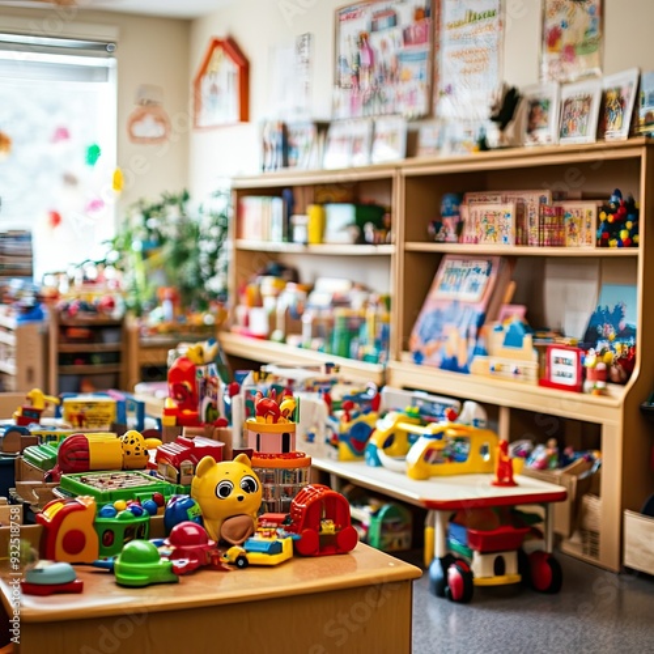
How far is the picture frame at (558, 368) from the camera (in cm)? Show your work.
Edges: (562, 344), (562, 390)
True span ≈ 16.7 cm
Apparent span = 390 - 344 = 46 px
Focal length ≈ 1120 px
Depth = focal length × true span / apparent span = 1120 × 16.7 / 46 = 406.6 cm
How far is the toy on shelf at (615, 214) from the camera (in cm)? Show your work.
Edges: (617, 189), (617, 247)
True span ≈ 20.6 cm
Apparent span = 247 - 189 = 58 px
Depth = focal length × true span / apparent span = 1120 × 20.6 / 58 = 397.8 cm
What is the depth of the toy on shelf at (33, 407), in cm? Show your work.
Edges: (18, 425), (49, 395)
True span ≈ 13.0 cm
Apparent span = √((49 - 18)² + (425 - 395)²) = 43 px
Depth = focal length × true span / apparent span = 1120 × 13.0 / 43 = 338.6 cm
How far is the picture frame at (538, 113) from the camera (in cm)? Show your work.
Edges: (541, 83), (540, 145)
True span ≈ 24.7 cm
Apparent span = √((541 - 540)² + (145 - 83)²) = 62 px
Depth = focal length × true span / apparent span = 1120 × 24.7 / 62 = 446.2 cm
